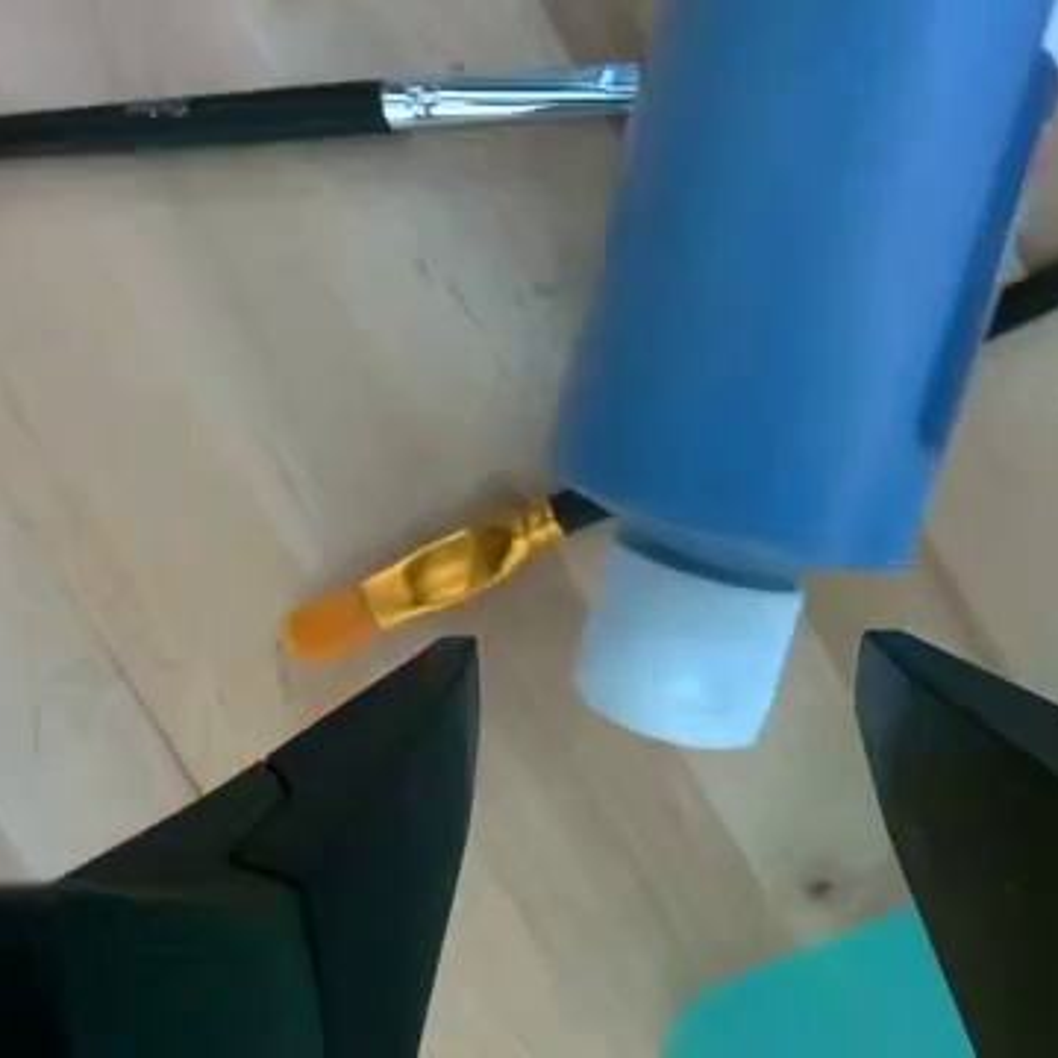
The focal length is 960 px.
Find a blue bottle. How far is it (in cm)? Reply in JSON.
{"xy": [836, 127], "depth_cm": 10.2}
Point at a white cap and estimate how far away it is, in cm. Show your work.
Location: (686, 633)
Edges: (585, 628), (778, 679)
Span in the image = sqrt((778 - 585)**2 + (679 - 628)**2) = 200 px
Real span ~ 2.6 cm
Depth = focal length * real span / span in the image = 960 * 2.6 / 200 = 12.5 cm
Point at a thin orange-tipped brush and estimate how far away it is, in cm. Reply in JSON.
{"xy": [471, 559], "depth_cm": 16.4}
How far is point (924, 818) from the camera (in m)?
0.098
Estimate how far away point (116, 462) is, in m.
0.176
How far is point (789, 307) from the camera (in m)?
0.105
